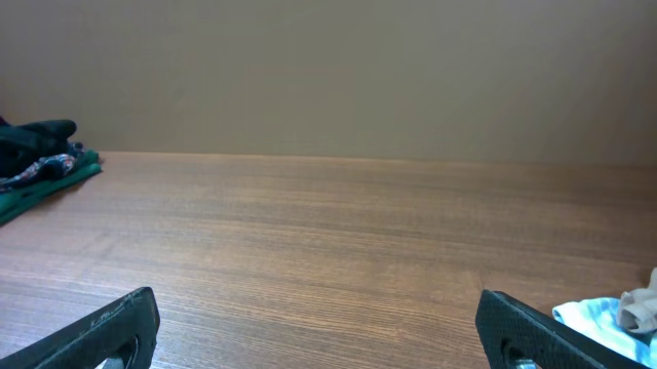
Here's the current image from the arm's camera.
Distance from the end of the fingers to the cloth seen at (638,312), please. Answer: The straight-line distance between the gripper tips and the cloth seen at (638,312) is 31.1 cm.
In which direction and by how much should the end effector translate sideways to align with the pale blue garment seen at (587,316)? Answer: For the fingers to line up with the pale blue garment, the hand should shift 21.9 cm to the right.
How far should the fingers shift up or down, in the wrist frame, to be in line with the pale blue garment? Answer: In gripper coordinates, the vertical delta from the gripper's pointing axis to the pale blue garment is 14.4 cm down.
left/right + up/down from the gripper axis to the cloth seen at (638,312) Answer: The sideways and vertical offset from the gripper's axis to the cloth seen at (638,312) is 25.0 cm to the right and 13.3 cm down.
